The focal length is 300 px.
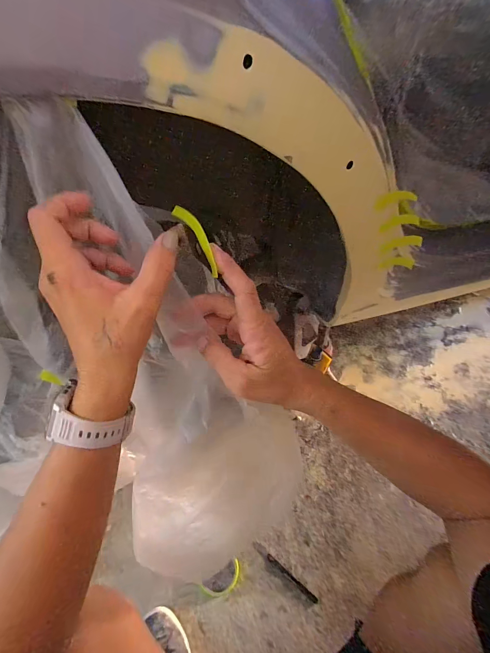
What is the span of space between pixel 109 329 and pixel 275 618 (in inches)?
28.87

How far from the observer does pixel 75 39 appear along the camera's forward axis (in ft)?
0.671

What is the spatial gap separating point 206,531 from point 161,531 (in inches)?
3.46

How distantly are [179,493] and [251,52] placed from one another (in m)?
0.496

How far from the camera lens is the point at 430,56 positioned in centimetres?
40.6

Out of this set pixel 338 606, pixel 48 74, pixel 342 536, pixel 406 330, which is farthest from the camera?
pixel 406 330

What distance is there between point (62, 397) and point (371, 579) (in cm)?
76.0

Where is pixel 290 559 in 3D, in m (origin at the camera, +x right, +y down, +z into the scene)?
(0.102, 0.526, 0.670)

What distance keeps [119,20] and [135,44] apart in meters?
0.014

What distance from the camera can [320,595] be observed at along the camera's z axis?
0.625 m

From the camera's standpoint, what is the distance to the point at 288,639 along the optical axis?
58.4 cm

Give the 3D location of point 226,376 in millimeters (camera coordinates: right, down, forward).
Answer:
(-16, 44, 258)

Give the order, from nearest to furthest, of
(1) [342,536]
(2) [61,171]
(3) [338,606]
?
1. (2) [61,171]
2. (3) [338,606]
3. (1) [342,536]

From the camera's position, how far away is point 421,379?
0.962 m

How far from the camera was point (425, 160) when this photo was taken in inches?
21.55

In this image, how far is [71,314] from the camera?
21.8 cm

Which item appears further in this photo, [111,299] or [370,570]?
[370,570]

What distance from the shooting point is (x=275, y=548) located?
68.3cm

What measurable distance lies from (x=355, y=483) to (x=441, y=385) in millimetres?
439

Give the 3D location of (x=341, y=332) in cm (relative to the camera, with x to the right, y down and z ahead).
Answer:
(34.3, 2.3, 105.3)

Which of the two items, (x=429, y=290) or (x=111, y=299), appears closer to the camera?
(x=111, y=299)

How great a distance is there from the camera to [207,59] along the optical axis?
0.752ft
